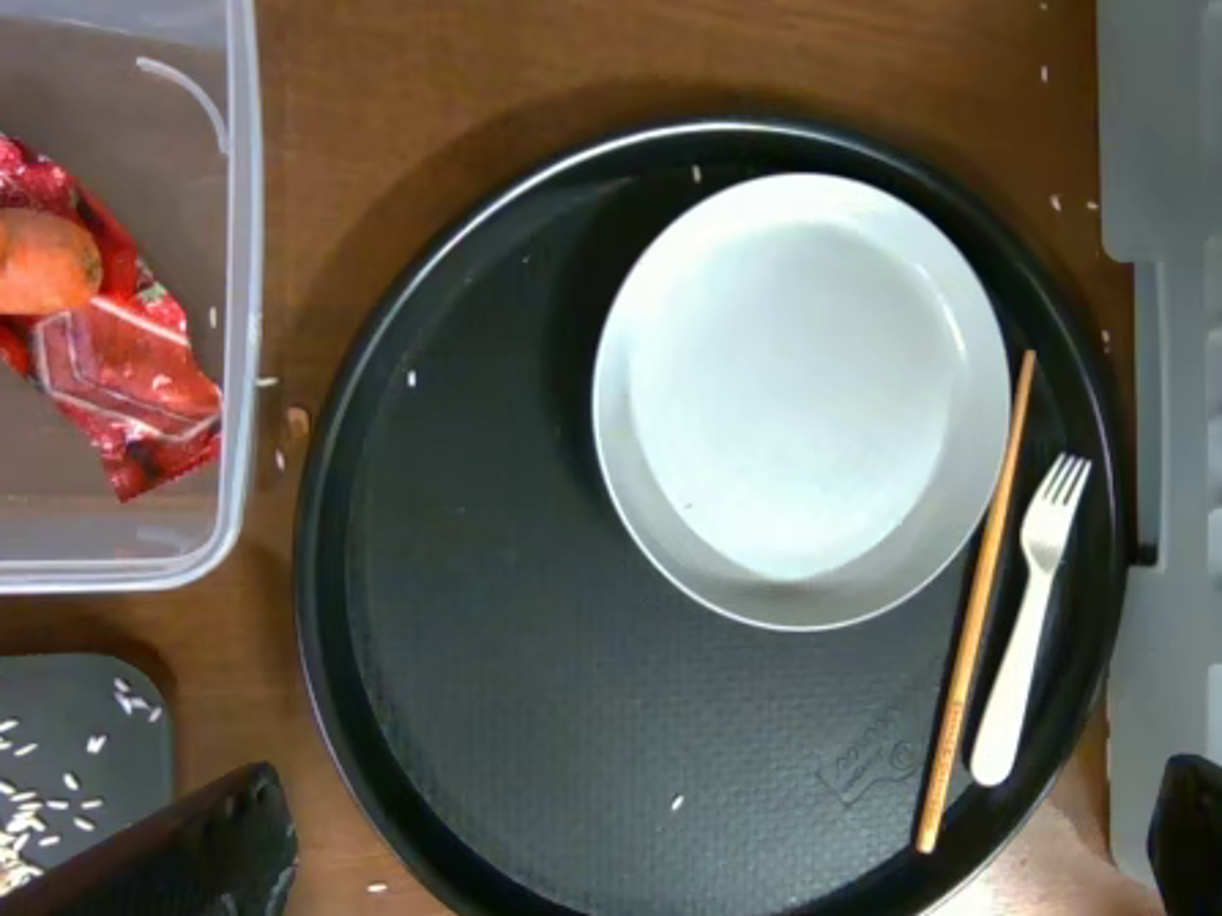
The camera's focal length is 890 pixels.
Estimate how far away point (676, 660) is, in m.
0.374
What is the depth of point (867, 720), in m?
0.405
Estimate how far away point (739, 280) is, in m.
0.367
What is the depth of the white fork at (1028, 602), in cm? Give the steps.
Actual size ≈ 16.1 cm
Edge pixels: (982, 782), (1067, 454)
Size in the image = sqrt((1067 - 982)^2 + (782 - 454)^2) = 339 px
Depth = focal length * actual size / size in the image = 890 * 16.1 / 339 = 42.3 cm
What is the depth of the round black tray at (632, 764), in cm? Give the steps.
Actual size ≈ 35.9 cm
Edge pixels: (299, 549), (1124, 549)
Size in the image = 1124 - 299 = 825 px
Depth = focal length * actual size / size in the image = 890 * 35.9 / 825 = 38.7 cm
